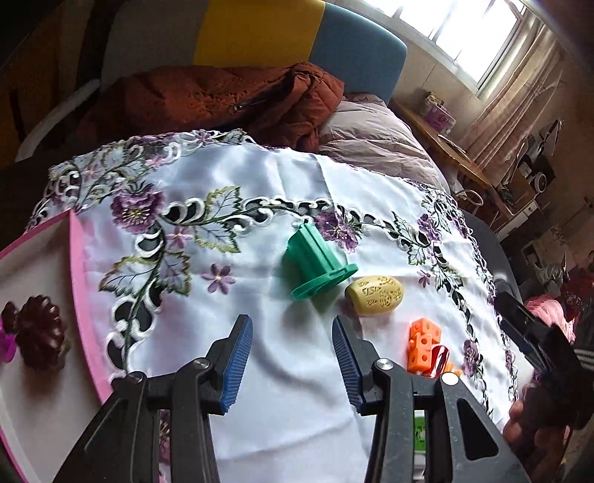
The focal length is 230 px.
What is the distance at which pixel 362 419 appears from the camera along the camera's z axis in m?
0.164

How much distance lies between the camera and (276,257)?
0.729 feet

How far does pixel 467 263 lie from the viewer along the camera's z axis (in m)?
0.357

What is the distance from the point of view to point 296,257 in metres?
0.217

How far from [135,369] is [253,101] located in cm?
55.2

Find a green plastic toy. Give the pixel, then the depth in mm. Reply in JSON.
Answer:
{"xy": [315, 262], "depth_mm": 201}

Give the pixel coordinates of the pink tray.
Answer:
(80, 293)

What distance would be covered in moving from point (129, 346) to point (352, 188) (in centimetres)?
34.3

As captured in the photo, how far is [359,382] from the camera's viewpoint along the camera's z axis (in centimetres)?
6.9

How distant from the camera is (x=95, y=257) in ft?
0.514

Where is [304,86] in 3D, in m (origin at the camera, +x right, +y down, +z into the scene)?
(0.030, -0.421, 0.440)

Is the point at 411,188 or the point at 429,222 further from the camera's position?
the point at 411,188

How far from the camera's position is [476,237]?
439mm

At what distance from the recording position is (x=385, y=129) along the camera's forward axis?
495 millimetres

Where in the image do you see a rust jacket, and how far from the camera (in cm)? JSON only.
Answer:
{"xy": [223, 96], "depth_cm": 41.9}

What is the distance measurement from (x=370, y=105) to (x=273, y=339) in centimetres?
76.4

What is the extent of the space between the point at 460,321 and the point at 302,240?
0.281 meters

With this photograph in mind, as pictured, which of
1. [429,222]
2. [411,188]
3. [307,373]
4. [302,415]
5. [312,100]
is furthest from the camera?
[312,100]

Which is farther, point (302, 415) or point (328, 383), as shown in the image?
point (328, 383)

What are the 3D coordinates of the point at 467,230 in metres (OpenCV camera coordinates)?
(0.421, -0.069, 0.423)
